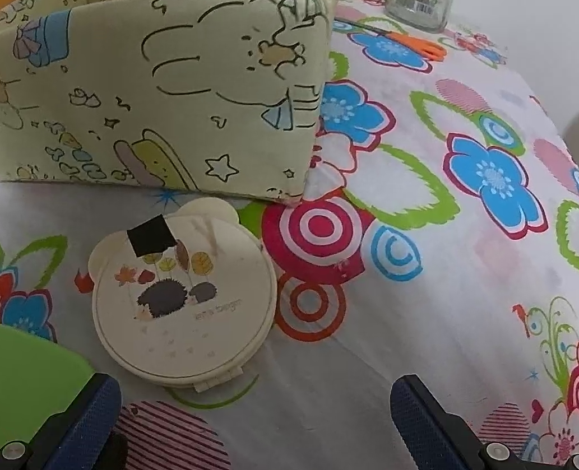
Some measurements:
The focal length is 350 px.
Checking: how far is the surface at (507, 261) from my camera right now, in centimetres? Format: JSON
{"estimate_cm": 16.0}
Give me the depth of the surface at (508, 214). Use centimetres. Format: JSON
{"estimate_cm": 18.0}
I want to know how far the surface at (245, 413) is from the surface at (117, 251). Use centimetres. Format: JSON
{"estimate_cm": 8.6}
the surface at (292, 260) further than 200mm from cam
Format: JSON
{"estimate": false}
